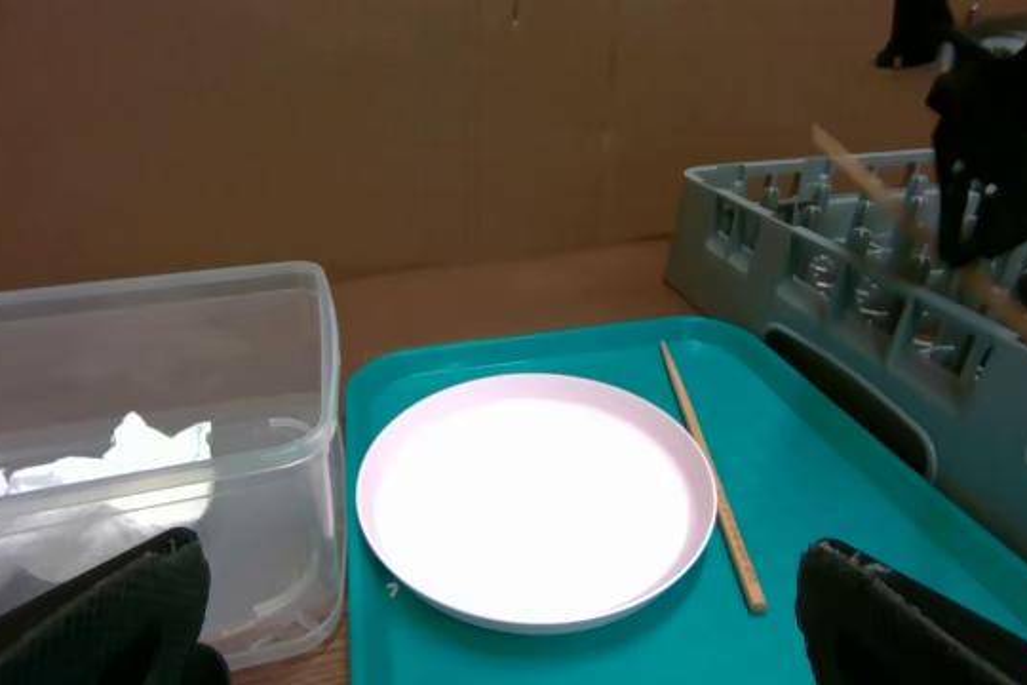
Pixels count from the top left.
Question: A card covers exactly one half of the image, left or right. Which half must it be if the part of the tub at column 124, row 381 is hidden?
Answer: Left

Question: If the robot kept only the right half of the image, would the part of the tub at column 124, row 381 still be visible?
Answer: No

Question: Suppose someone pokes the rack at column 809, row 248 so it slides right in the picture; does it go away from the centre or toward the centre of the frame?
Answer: Away from the centre

